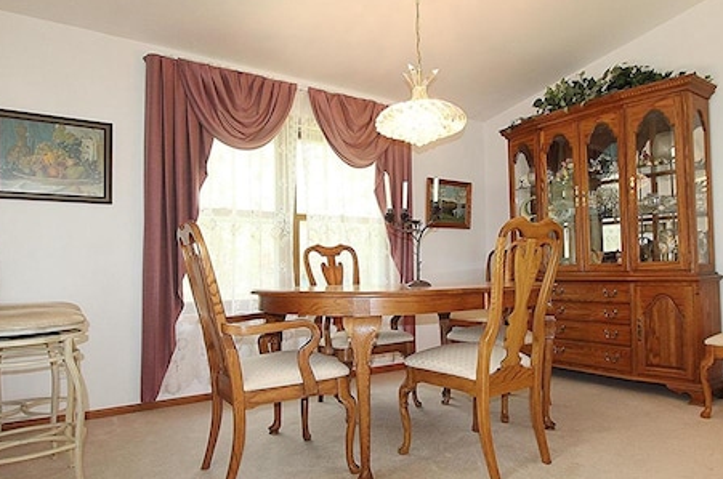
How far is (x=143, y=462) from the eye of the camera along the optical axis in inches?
86.8

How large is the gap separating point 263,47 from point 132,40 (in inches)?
31.4

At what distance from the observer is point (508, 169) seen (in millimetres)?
4254

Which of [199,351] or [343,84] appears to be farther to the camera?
[343,84]

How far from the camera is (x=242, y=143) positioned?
11.2 feet

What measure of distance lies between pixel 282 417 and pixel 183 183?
156 cm

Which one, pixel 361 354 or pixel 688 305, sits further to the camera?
pixel 688 305

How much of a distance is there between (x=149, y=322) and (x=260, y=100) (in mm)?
1637

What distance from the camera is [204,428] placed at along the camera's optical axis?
2.68m

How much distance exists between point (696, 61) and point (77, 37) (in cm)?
396

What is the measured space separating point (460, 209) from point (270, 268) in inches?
77.2

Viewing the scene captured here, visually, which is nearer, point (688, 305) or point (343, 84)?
point (688, 305)

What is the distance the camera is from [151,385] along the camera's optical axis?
3.06 m

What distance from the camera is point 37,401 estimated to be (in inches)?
89.4

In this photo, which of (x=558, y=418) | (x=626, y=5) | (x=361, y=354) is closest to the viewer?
(x=361, y=354)

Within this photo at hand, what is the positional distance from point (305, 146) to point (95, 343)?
1924mm

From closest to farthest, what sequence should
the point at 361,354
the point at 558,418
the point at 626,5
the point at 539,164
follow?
the point at 361,354 < the point at 558,418 < the point at 626,5 < the point at 539,164

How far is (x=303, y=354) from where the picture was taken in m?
1.89

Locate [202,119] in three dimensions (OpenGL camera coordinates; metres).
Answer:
(-1.02, 0.77, -3.29)

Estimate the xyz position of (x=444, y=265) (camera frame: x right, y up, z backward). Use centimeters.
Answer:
(77, -24, -451)

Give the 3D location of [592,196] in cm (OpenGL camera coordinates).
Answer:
(168, 31, -353)

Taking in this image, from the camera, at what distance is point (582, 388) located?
3327 millimetres

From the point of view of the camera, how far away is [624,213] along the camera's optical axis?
328 centimetres
